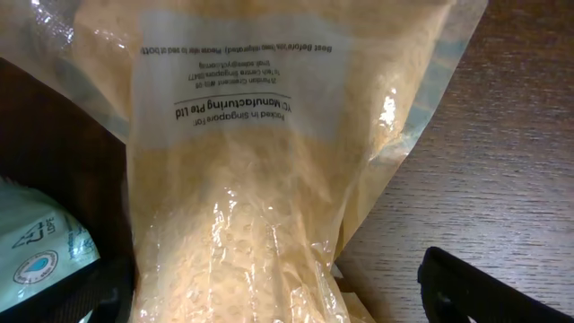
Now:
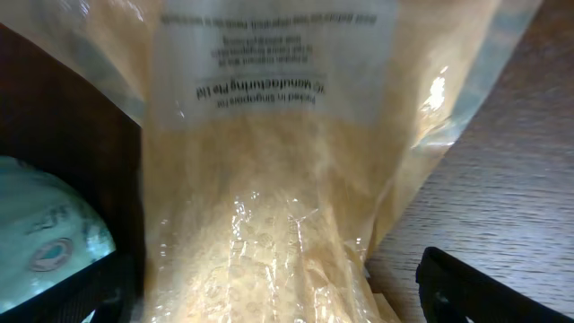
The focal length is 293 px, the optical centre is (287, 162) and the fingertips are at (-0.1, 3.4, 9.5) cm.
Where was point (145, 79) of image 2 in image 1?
[128, 101]
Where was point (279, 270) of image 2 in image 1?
[257, 273]
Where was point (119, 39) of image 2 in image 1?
[103, 65]
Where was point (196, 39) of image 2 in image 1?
[174, 65]
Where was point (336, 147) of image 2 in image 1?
[303, 159]
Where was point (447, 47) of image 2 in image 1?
[394, 72]
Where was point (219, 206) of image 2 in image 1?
[199, 216]
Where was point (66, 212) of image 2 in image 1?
[52, 225]
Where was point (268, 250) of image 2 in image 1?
[247, 256]
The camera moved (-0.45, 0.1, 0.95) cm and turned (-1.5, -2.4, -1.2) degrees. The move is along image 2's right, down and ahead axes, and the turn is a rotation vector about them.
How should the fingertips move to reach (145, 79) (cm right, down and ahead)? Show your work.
Match in image 1: (128, 101)
Lens distortion: small
With the camera's turn undone = (128, 101) rotated by (1.5, 2.4, 1.2) degrees = (144, 91)
Parallax in y = 91 - 79 = 12 px
Pixels from centre = 91 - 162 = -71 px
Depth = (focal length × move down - pixels from centre × move ahead) / parallax = (293 × 0.1 - (-71) × 0.95) / 12 = (29.3 - (-67.45)) / 12 = 96.75 / 12 = 8.1 cm
Right of the camera = (x - centre x) × depth / focal length = (145 - 287) × 8.1 / 293 = -3.9 cm
Down from the camera = (y - centre y) × depth / focal length = (79 - 162) × 8.1 / 293 = -2.3 cm
Offset = (right, down, depth) - fingertips = (-3.9, -2.3, 8.1) - (-0.1, 3.4, 9.5) = (-3.8, -5.7, -1.4) cm
Is that point where the fingertips would close? no
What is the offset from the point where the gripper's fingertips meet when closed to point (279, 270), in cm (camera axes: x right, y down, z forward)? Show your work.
Match in image 1: (257, 273)
Lens distortion: small
With the camera's turn undone = (257, 273) rotated by (1.5, 2.4, 1.2) degrees = (267, 263)
Parallax in x = 267 - 279 = -12 px
Pixels from centre = 267 - 287 = -20 px
Depth = (focal length × move right - pixels from centre × move ahead) / parallax = (293 × (-0.45) - (-20) × 0.95) / (-12) = (-131.85 - (-19)) / (-12) = -112.85 / (-12) = 9.4 cm
Right of the camera = (x - centre x) × depth / focal length = (279 - 287) × 9.4 / 293 = -0.3 cm
Down from the camera = (y - centre y) × depth / focal length = (270 - 162) × 9.4 / 293 = 3.5 cm
Offset = (right, down, depth) - fingertips = (-0.3, 3.5, 9.4) - (-0.1, 3.4, 9.5) = (-0.2, 0.1, -0.1) cm
Is that point where the fingertips would close? yes
